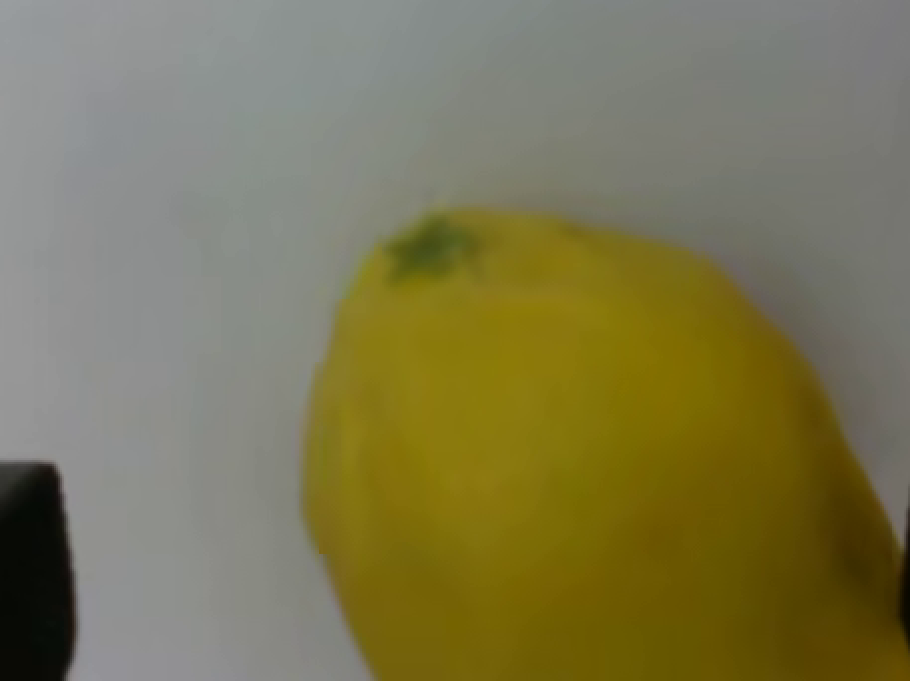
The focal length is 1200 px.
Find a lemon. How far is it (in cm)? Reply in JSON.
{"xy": [580, 472], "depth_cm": 12.2}
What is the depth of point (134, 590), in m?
0.187
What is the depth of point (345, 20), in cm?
16.1
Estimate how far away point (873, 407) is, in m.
0.185
